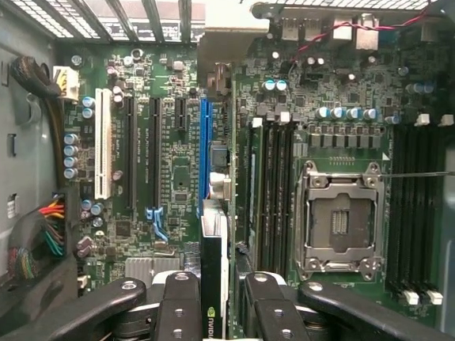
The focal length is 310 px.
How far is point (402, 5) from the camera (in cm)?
21.4
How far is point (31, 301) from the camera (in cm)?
17.2
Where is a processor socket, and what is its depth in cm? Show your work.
Position in the image: (339, 206)
Edge pixels: (338, 271), (339, 173)
Size in pixels = sqrt((339 - 338)^2 + (271 - 173)^2) = 98 px
True size ≈ 8.4 cm
Depth = focal length * true size / size in pixels = 310 * 8.4 / 98 = 26.6 cm
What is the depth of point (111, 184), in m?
0.254
